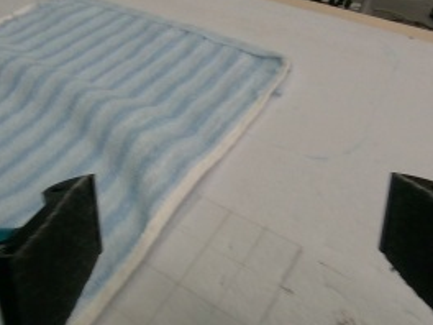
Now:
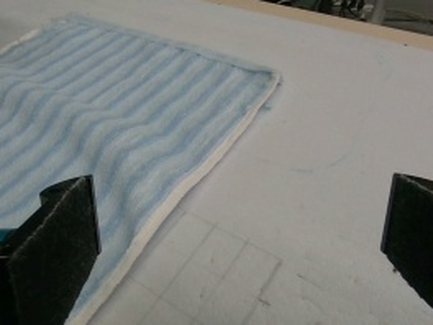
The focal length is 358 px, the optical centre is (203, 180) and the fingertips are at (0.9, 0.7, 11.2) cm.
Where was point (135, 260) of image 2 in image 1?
[151, 245]
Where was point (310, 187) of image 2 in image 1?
[326, 175]
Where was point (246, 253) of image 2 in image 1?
[265, 240]
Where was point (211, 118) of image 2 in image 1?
[221, 101]
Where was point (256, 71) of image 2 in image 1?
[265, 56]
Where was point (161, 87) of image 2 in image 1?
[167, 69]
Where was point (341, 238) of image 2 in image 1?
[361, 226]
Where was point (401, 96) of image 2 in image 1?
[409, 87]
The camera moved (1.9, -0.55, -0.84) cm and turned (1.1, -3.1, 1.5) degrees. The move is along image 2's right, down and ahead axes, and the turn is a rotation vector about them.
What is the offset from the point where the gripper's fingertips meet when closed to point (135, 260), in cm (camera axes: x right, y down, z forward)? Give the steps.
In image 1: (151, 245)
Lens distortion: small
Corrected for the turn = (151, 245) rotated by (-1.1, 3.1, -1.5) degrees = (172, 253)
Parallax in x = 172 - 135 = 37 px
Pixels from centre = 172 - 203 = -31 px
Depth = (focal length · move right - pixels from centre · move ahead) / parallax = (358 · 1.9 - (-31) · (-0.84)) / 37 = (680.2 - 26.04) / 37 = 654.16 / 37 = 17.7 cm
Right of the camera = (x - centre x) · depth / focal length = (135 - 203) · 17.7 / 358 = -3.4 cm
Down from the camera = (y - centre y) · depth / focal length = (260 - 180) · 17.7 / 358 = 4.0 cm
From the fingertips = (right, down, depth) - fingertips = (-3.4, 4.0, 17.7) - (0.9, 0.7, 11.2) = (-4.3, 3.3, 6.5) cm
Between the fingers? no
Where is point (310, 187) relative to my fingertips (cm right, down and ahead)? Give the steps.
In image 1: (326, 175)
Lens distortion: small
Corrected for the turn = (326, 175) rotated by (-1.1, 3.1, -1.5) degrees = (348, 178)
Parallax in x = 348 - 310 = 38 px
Pixels from centre = 348 - 203 = 145 px
Depth = (focal length · move right - pixels from centre · move ahead) / parallax = (358 · 1.9 - 145 · (-0.84)) / 38 = (680.2 - (-121.8)) / 38 = 802 / 38 = 21.1 cm
Right of the camera = (x - centre x) · depth / focal length = (310 - 203) · 21.1 / 358 = 6.3 cm
Down from the camera = (y - centre y) · depth / focal length = (187 - 180) · 21.1 / 358 = 0.4 cm
From the fingertips = (right, down, depth) - fingertips = (6.3, 0.4, 21.1) - (0.9, 0.7, 11.2) = (5.4, -0.3, 9.9) cm
Between the fingers? no
